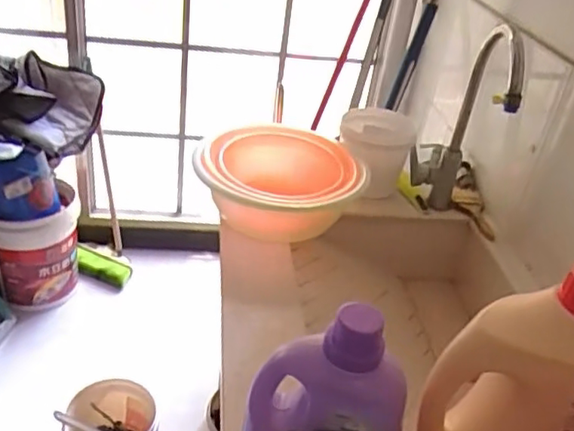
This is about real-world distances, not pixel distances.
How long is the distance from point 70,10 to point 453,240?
1.317 metres

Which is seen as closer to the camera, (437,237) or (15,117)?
(437,237)

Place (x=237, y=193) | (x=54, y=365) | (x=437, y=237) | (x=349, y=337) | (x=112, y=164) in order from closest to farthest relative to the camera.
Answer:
(x=349, y=337)
(x=237, y=193)
(x=437, y=237)
(x=54, y=365)
(x=112, y=164)

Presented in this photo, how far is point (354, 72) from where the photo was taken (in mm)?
2587

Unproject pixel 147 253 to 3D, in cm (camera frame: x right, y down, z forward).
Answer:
(-54.7, 14.8, 231.8)

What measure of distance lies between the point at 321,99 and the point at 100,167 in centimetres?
103.1

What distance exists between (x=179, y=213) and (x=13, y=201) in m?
0.667

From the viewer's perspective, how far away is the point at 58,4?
6.019ft

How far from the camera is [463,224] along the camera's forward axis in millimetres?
1284

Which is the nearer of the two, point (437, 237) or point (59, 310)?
point (437, 237)

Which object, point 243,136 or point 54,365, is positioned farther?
point 54,365

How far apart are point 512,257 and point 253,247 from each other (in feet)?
1.861

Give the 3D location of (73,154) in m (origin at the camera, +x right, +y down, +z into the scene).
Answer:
(-0.668, -0.191, 1.846)

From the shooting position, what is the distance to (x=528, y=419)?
584 mm

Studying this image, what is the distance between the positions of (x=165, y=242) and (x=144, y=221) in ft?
0.422

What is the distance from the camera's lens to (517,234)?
1.280 metres

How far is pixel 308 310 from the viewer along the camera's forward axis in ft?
3.484

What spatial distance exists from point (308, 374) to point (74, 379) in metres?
1.533

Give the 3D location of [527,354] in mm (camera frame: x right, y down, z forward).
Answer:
(220, 127, 553)

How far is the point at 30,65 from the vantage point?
72.50 inches

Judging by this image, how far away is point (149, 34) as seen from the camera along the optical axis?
7.036 ft

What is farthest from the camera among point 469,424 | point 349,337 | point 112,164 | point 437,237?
point 112,164

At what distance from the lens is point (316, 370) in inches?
23.11
